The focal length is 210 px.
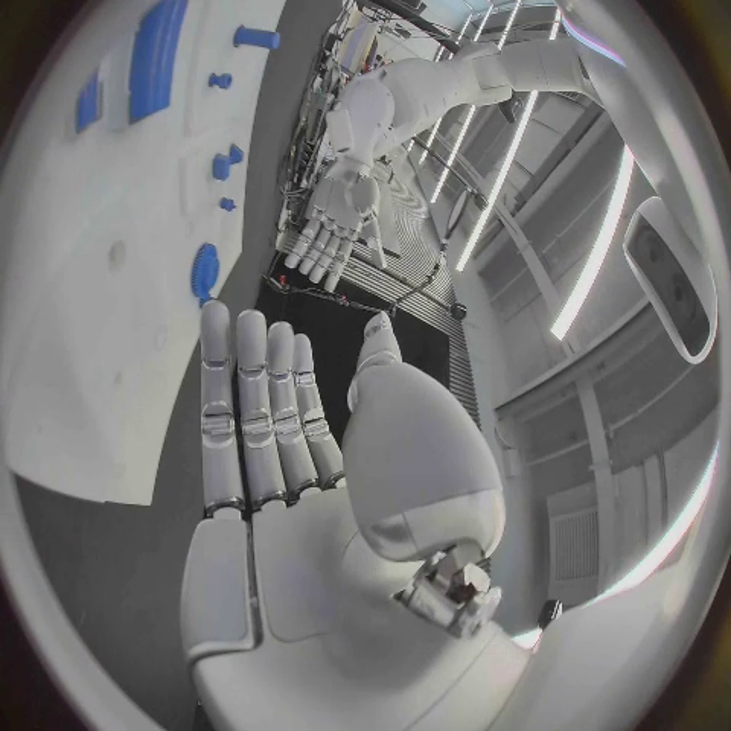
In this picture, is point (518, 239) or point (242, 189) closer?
point (242, 189)

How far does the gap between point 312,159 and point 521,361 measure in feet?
8.566

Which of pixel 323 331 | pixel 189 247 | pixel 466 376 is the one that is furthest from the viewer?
pixel 466 376

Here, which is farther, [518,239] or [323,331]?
[518,239]

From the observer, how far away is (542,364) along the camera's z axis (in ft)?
5.742

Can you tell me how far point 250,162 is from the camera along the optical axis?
0.260 m

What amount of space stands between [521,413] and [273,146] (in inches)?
100.65

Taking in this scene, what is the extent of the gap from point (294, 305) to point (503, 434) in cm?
215.2

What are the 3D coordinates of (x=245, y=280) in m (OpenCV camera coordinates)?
(-0.326, -0.193, 0.520)

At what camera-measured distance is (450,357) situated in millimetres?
1510

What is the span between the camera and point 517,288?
221.4 cm

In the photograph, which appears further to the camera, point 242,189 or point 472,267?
point 472,267

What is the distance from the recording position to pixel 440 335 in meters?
1.533

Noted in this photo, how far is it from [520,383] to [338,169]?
261.6 centimetres

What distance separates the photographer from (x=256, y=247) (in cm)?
53.5

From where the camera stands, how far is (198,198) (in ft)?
0.515

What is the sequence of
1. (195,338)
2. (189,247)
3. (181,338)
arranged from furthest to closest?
1. (195,338)
2. (181,338)
3. (189,247)

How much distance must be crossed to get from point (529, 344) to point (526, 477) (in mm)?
1229

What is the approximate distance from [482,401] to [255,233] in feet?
6.890

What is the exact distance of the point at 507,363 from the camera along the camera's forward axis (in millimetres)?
2188

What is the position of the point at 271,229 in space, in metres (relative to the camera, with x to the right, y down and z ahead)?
(-0.331, -0.411, 0.673)

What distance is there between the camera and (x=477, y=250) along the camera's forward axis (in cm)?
293.8

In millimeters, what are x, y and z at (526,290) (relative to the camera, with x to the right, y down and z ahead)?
(2162, -774, 2079)
